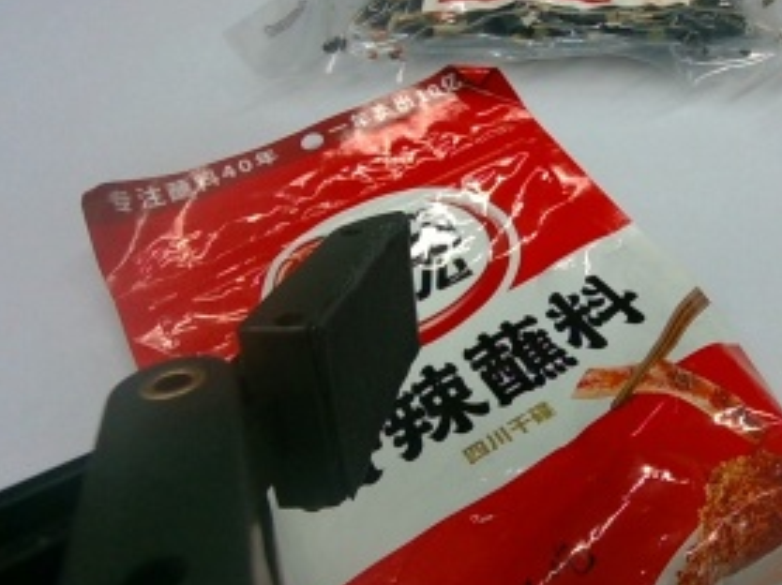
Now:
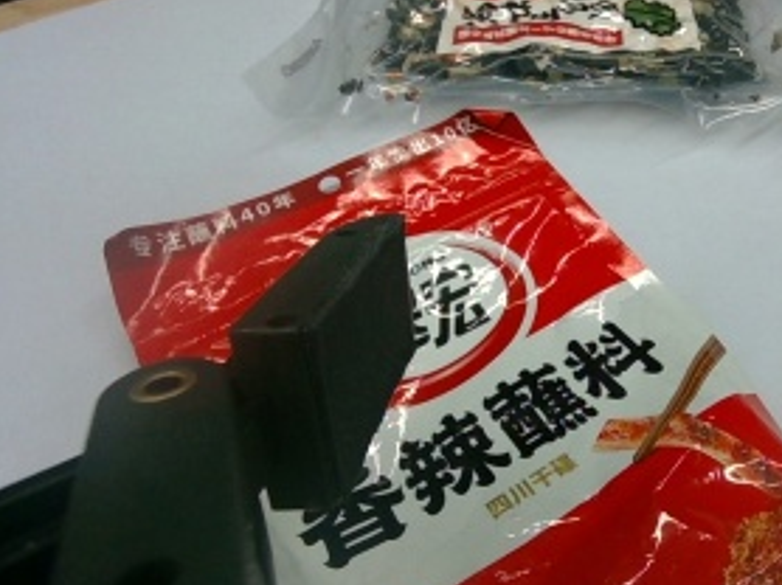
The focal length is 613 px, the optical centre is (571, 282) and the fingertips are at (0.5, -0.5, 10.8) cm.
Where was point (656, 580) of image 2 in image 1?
[630, 522]
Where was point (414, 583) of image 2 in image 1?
[389, 526]
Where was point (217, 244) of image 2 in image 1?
[198, 200]
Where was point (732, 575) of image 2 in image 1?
[707, 515]
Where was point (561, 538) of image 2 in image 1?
[536, 482]
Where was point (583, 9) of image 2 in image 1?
out of view
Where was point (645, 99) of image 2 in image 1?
[633, 55]
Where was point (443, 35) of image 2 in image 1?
out of view
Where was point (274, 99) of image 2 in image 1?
[257, 59]
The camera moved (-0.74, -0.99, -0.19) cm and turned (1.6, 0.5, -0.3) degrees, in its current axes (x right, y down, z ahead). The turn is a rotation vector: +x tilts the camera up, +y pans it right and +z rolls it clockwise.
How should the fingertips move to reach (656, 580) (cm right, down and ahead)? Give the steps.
Same point in image 1: (630, 522)
Lens distortion: small
Without the rotation = (630, 522) rotated by (-1.6, -0.5, 0.3) degrees = (624, 542)
Parallax in y = 542 - 580 = -38 px
Pixels from centre = 542 - 282 = 260 px
Depth = (focal length * move down - pixels from centre * move ahead) / parallax = (613 * (-0.99) - 260 * (-0.19)) / (-38) = (-606.87 - (-49.4)) / (-38) = -557.47 / (-38) = 14.7 cm
Right of the camera = (x - centre x) * depth / focal length = (656 - 571) * 14.7 / 613 = 2.0 cm
Down from the camera = (y - centre y) * depth / focal length = (580 - 282) * 14.7 / 613 = 7.1 cm
From the fingertips = (right, down, depth) - fingertips = (2.0, 7.1, 14.7) - (0.5, -0.5, 10.8) = (1.5, 7.6, 3.9) cm
Between the fingers? no
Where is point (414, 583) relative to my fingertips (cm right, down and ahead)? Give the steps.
Same point in image 1: (389, 526)
Lens distortion: small
Without the rotation = (389, 526) rotated by (-1.6, -0.5, 0.3) degrees = (380, 546)
Parallax in y = 546 - 583 = -37 px
Pixels from centre = 546 - 282 = 264 px
Depth = (focal length * move down - pixels from centre * move ahead) / parallax = (613 * (-0.99) - 264 * (-0.19)) / (-37) = (-606.87 - (-50.16)) / (-37) = -556.71 / (-37) = 15.0 cm
Right of the camera = (x - centre x) * depth / focal length = (414 - 571) * 15.0 / 613 = -3.8 cm
Down from the camera = (y - centre y) * depth / focal length = (583 - 282) * 15.0 / 613 = 7.4 cm
From the fingertips = (right, down, depth) - fingertips = (-3.8, 7.4, 15.0) - (0.5, -0.5, 10.8) = (-4.3, 7.9, 4.2) cm
Between the fingers? no
